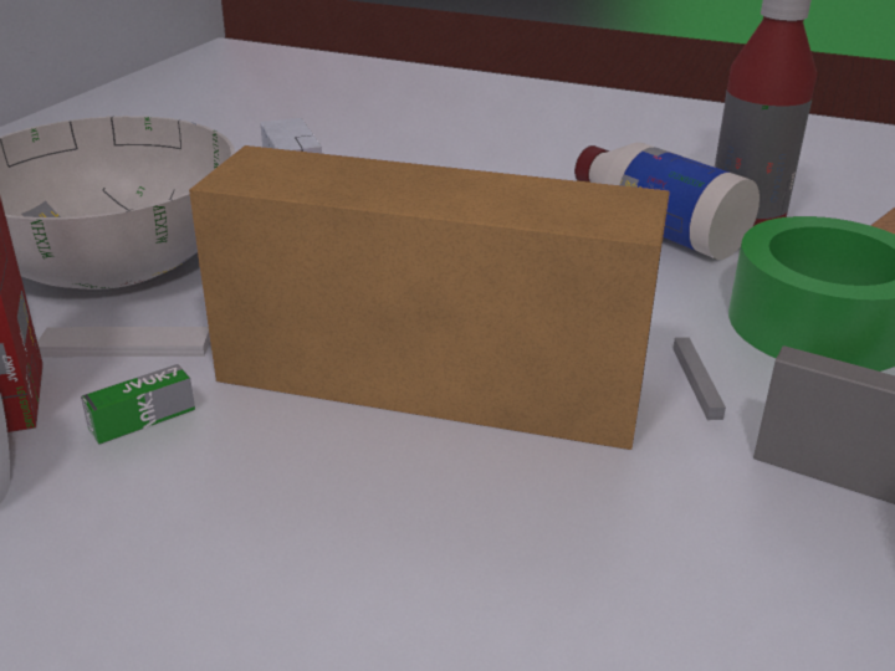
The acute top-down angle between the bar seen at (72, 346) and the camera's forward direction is 88 degrees.
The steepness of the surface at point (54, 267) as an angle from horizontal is 65 degrees.
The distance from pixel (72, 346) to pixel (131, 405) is 8.9 cm.
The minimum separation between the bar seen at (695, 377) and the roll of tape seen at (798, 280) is 3.7 cm.
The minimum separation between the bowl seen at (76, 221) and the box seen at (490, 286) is 5.6 cm.
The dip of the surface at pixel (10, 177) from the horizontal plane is 74 degrees.
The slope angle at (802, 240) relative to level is 90 degrees.
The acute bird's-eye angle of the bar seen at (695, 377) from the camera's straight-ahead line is 4 degrees.
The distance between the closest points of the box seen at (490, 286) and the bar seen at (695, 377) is 2.6 cm.
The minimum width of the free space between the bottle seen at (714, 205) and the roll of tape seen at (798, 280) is 3.6 cm.
